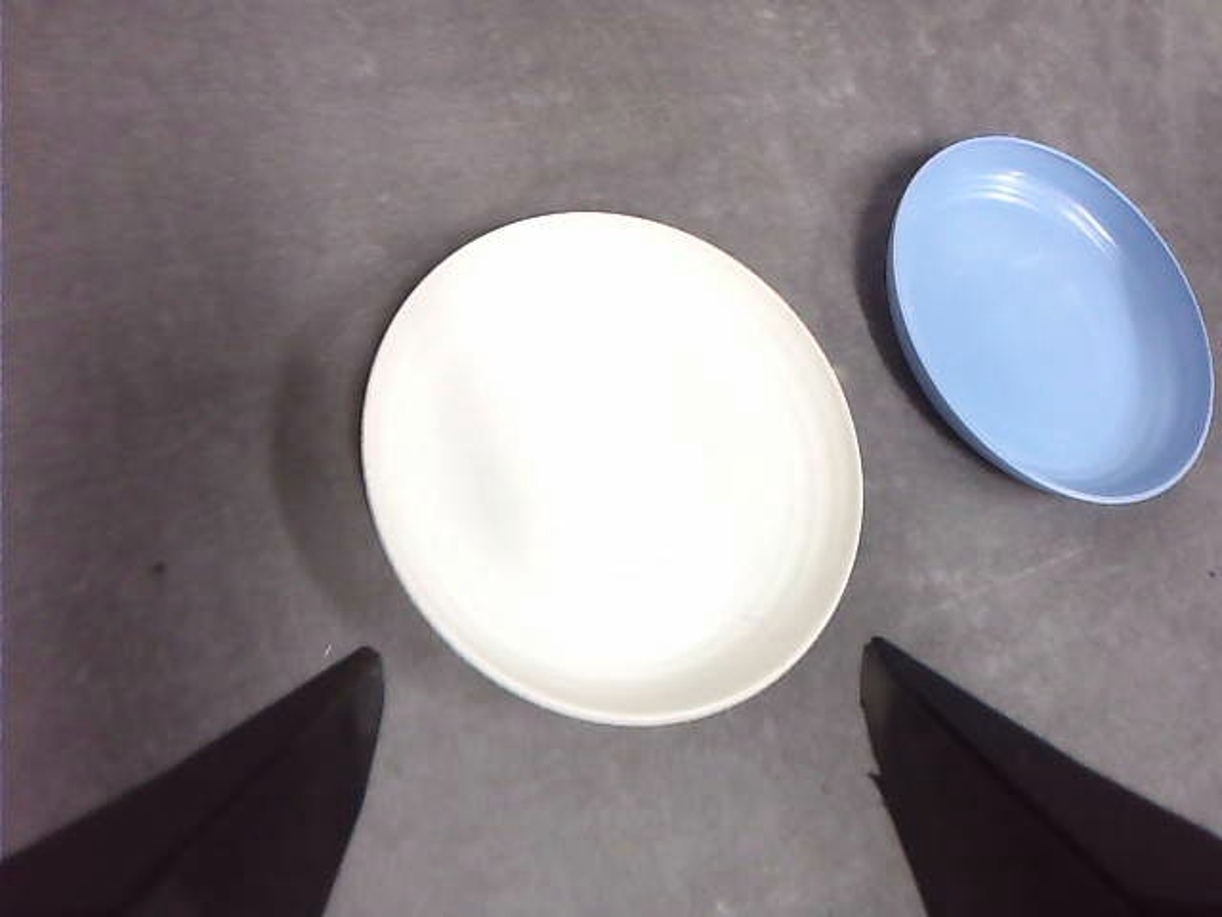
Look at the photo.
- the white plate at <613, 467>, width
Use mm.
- Around 201 mm, I'd say.
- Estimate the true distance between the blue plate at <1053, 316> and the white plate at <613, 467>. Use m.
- Close to 0.274 m.
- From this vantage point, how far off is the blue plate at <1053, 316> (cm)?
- That's 46.8 cm.
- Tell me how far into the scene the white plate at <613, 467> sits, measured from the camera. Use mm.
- Estimated at 350 mm.
